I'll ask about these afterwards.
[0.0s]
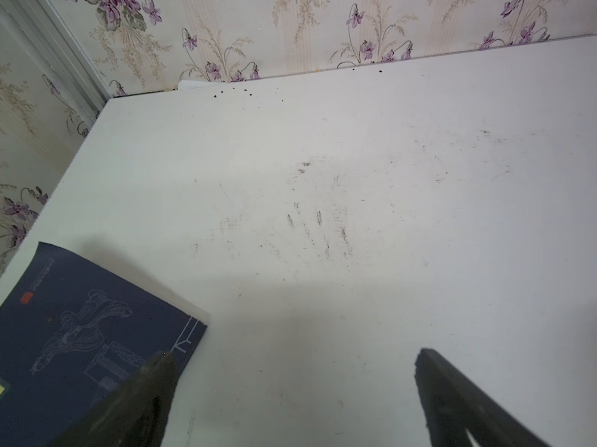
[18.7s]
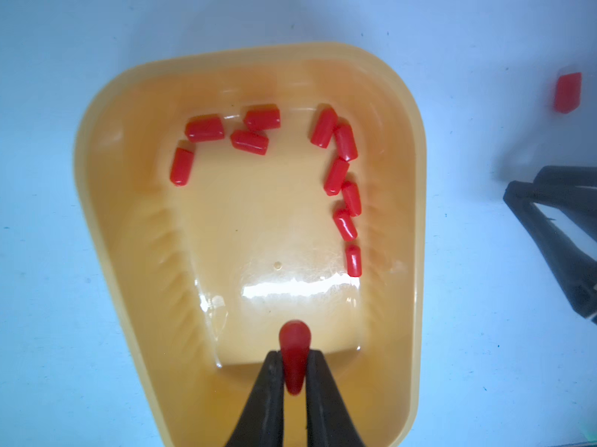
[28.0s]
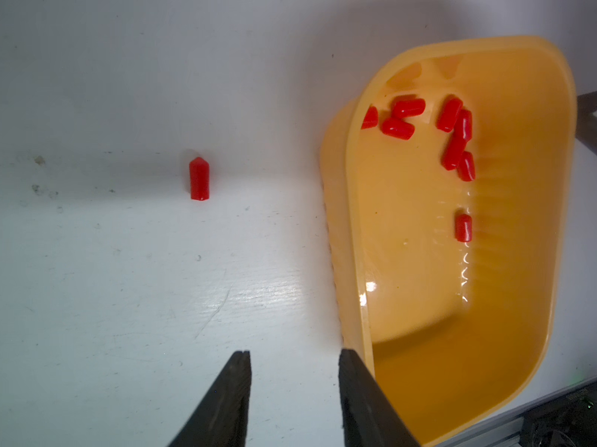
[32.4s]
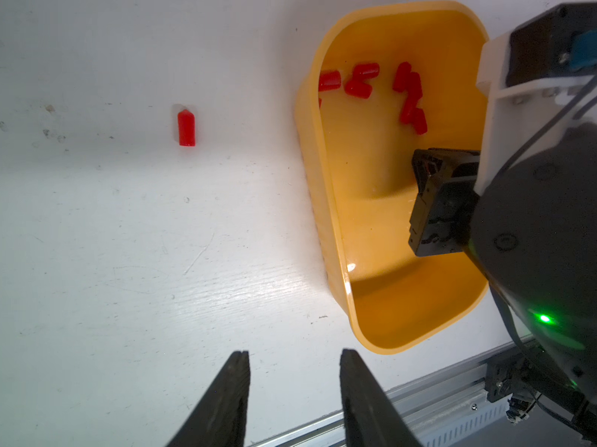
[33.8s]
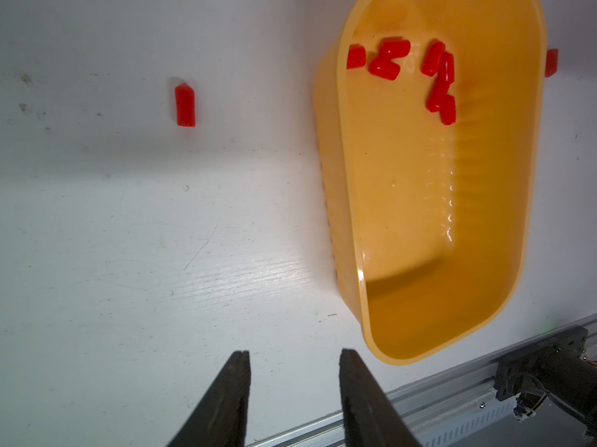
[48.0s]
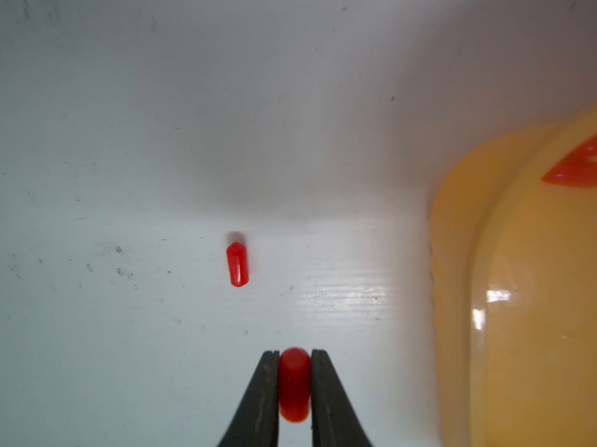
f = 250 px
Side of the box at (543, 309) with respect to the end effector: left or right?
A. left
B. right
B. right
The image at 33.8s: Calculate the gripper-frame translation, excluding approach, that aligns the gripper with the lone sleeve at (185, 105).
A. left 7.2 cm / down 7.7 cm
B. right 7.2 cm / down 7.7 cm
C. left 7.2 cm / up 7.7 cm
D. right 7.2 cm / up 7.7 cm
C. left 7.2 cm / up 7.7 cm
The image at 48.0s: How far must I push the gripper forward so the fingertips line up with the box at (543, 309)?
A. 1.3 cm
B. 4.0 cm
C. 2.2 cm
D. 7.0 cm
B. 4.0 cm
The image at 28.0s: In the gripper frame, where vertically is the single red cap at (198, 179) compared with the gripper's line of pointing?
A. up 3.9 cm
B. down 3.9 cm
A. up 3.9 cm
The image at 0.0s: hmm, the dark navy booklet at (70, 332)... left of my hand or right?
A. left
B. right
A. left
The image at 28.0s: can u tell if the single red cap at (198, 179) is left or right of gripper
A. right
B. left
B. left
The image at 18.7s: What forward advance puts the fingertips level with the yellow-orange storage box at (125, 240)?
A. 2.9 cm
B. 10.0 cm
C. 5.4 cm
C. 5.4 cm
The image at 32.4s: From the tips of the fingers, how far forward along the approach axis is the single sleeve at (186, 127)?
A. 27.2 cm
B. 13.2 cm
B. 13.2 cm
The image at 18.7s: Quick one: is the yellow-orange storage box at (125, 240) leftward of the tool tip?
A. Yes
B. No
A. Yes
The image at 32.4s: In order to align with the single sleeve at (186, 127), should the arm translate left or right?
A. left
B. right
A. left
